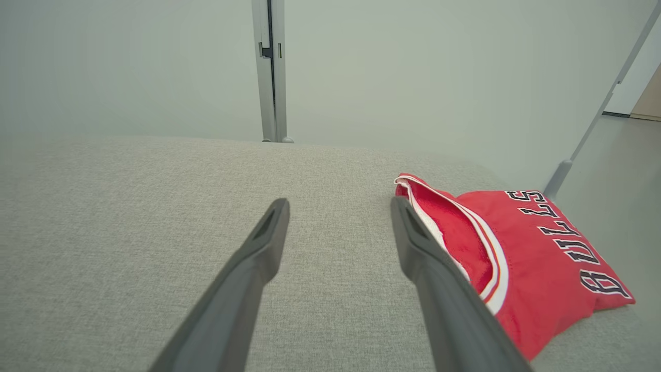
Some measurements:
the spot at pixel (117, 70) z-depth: 0.678 m
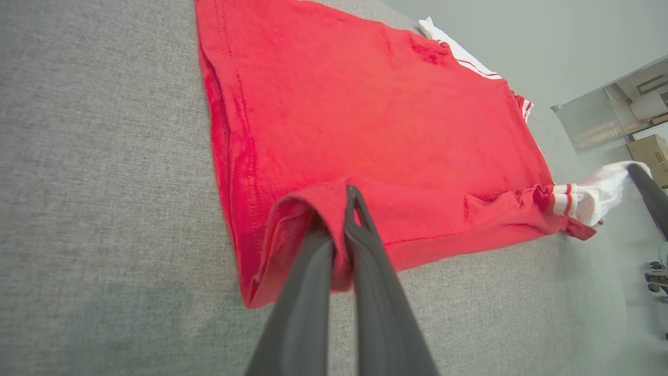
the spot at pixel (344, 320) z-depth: 0.149 m
